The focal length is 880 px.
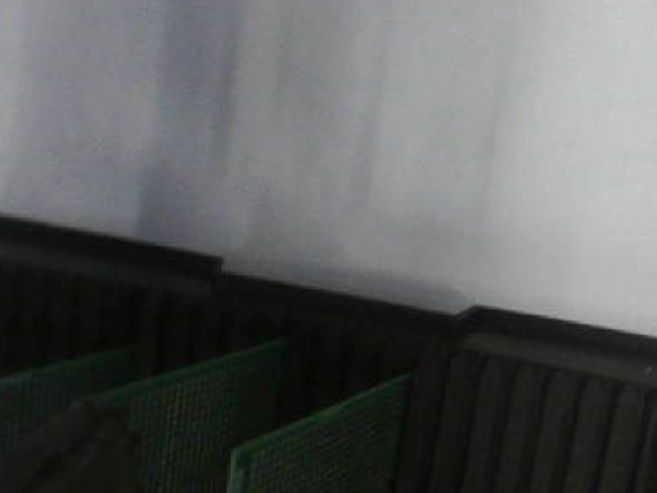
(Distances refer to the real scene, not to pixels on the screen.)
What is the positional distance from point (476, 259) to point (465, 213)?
0.051 feet

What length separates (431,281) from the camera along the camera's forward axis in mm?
287

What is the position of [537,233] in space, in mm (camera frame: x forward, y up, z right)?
(278, 4, 67)

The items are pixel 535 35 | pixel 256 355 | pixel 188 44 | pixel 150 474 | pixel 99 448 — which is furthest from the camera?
pixel 188 44

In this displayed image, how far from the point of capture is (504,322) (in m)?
0.28

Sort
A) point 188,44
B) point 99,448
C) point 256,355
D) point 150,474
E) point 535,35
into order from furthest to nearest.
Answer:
point 188,44 > point 535,35 > point 256,355 > point 150,474 > point 99,448

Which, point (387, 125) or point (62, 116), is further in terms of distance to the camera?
point (62, 116)

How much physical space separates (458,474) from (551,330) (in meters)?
0.06

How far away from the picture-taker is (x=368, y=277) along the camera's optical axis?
29.2 cm

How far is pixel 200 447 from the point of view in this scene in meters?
0.24

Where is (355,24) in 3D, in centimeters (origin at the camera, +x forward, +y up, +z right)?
(28.7, 7.2, 0.9)

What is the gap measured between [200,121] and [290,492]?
0.447 feet

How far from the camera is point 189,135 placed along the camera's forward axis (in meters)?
0.30

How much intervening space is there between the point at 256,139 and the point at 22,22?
9.2 centimetres

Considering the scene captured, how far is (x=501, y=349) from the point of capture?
0.26 m

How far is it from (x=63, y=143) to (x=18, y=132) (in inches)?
0.67

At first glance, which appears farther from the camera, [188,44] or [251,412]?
[188,44]

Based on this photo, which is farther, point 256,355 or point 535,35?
point 535,35

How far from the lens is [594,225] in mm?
274

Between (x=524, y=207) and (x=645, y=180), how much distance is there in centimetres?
3.8

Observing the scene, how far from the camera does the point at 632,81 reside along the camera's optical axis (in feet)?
0.88

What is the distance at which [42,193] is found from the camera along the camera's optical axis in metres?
0.32

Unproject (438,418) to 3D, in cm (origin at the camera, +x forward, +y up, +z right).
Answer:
(25.8, -5.1, 3.2)
